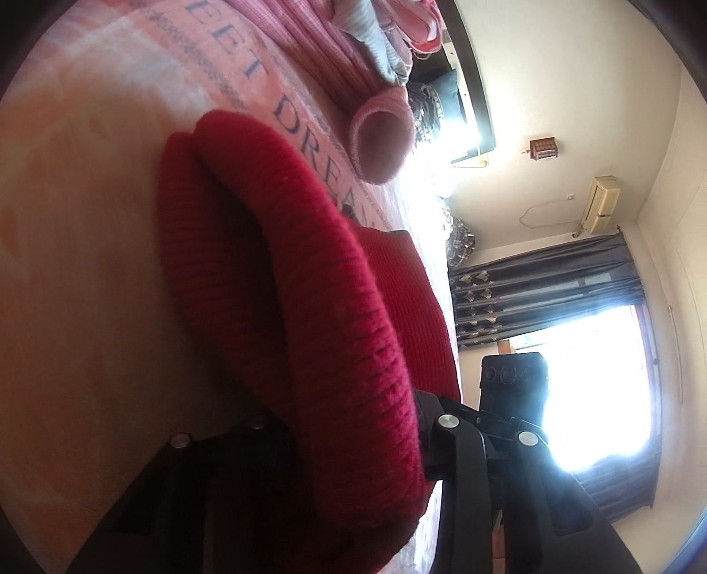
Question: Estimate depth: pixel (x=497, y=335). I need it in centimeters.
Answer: about 251.2 centimeters

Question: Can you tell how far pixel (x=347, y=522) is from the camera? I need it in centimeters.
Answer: about 6.1 centimeters

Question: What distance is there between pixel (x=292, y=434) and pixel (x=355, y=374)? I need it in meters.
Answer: about 0.038 meters

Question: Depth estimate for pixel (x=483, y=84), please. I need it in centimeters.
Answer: about 115.3 centimeters

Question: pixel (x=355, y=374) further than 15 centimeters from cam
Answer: nope

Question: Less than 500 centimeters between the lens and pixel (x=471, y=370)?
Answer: yep

